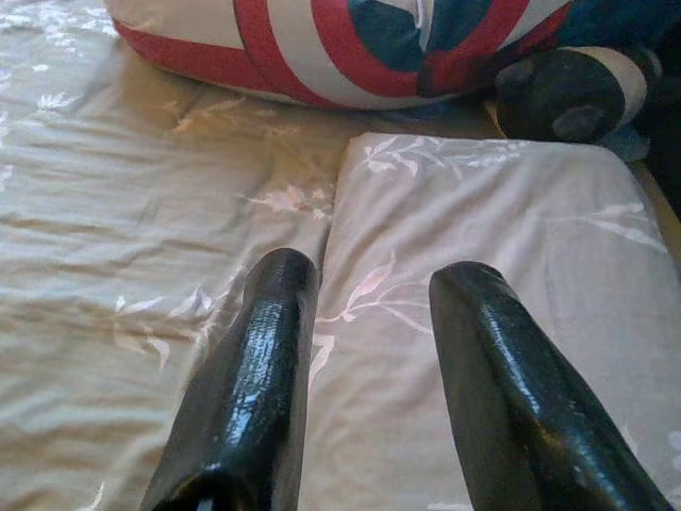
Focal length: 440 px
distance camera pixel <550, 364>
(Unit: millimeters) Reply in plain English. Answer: The distance from the camera to pixel <550, 364> is 66mm.
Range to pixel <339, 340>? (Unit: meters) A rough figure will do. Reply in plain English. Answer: The camera is separated from pixel <339, 340> by 0.38m.
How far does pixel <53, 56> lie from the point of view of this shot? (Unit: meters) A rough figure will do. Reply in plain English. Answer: The estimated depth of pixel <53, 56> from the camera is 0.69m.
